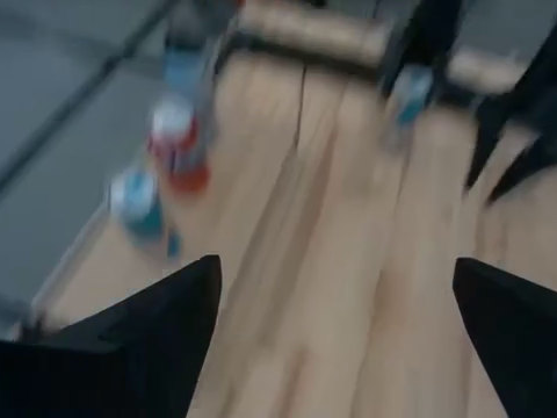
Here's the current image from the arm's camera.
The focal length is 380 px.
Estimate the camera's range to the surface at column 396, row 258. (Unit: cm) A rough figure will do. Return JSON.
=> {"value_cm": 55}
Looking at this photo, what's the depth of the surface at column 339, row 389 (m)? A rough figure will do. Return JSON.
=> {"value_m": 0.45}
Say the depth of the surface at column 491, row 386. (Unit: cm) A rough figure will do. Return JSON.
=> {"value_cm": 45}
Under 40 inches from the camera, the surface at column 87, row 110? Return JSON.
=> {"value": false}
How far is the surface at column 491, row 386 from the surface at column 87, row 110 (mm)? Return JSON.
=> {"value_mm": 1962}
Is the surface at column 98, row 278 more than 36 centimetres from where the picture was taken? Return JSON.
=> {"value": true}
